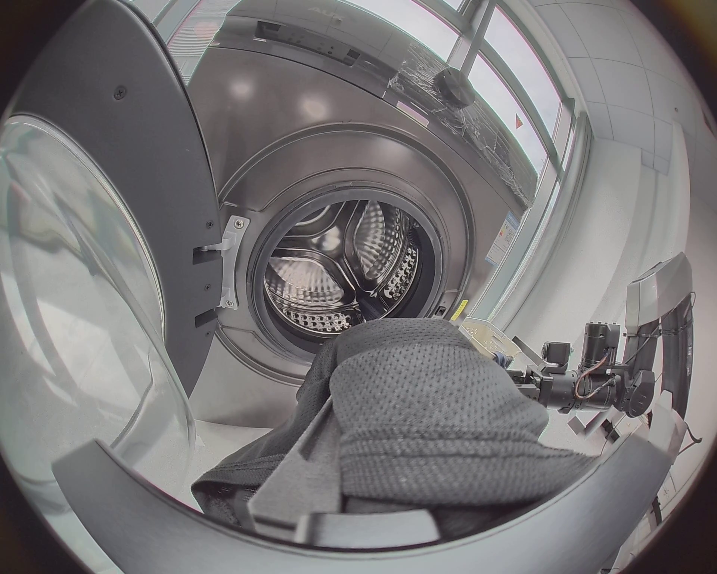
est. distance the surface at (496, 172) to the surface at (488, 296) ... 71.6 inches
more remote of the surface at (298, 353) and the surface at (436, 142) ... the surface at (298, 353)
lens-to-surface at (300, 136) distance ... 6.7 inches
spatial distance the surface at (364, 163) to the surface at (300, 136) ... 3.2 inches
